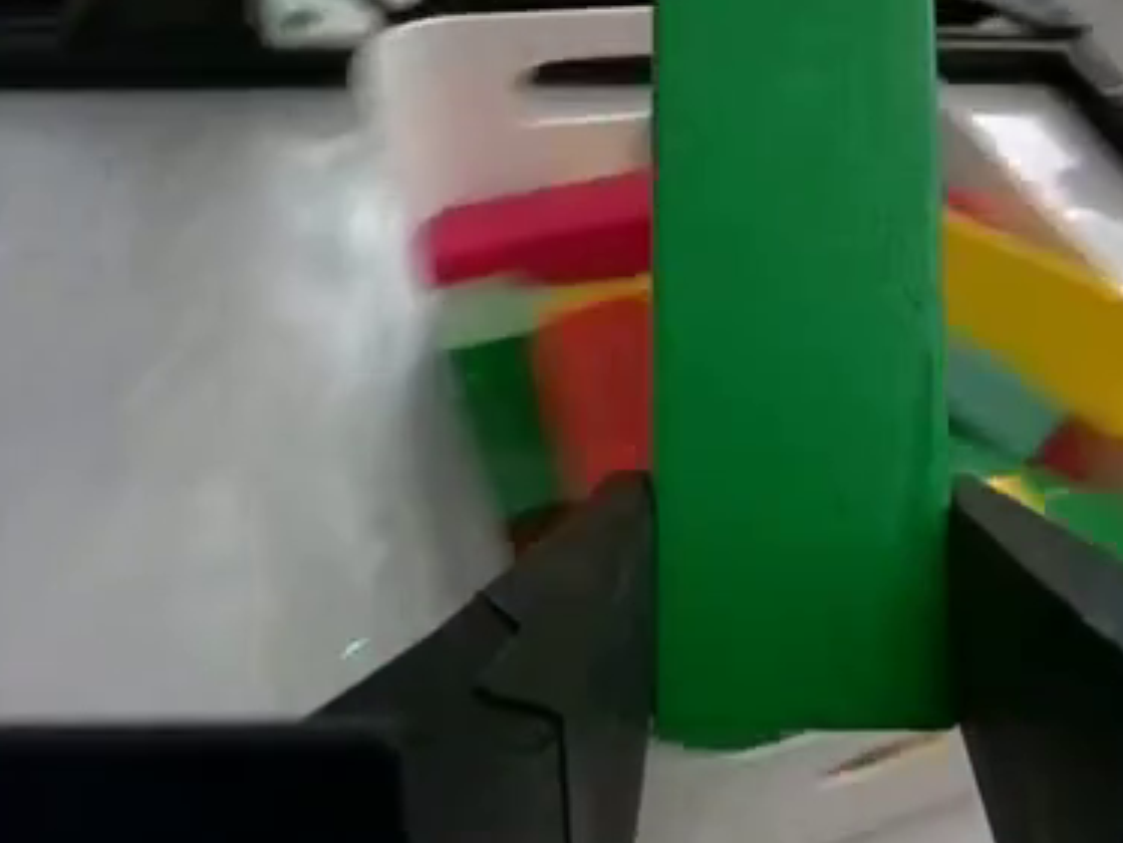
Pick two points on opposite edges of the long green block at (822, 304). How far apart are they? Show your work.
Physical span ≈ 3.0 cm
Edges: (654, 307), (943, 303)
Span in the image = √((943 - 654)² + (307 - 303)²) = 289 px
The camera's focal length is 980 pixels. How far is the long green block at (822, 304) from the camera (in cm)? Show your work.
Depth = focal length × physical span / span in the image = 980 × 3.0 / 289 = 10.2 cm
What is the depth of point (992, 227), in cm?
23.9
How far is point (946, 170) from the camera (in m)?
0.25
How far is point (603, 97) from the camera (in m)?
0.28
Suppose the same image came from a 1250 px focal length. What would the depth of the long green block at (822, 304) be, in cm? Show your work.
Depth = focal length × physical span / span in the image = 1250 × 3.0 / 289 = 13.0 cm
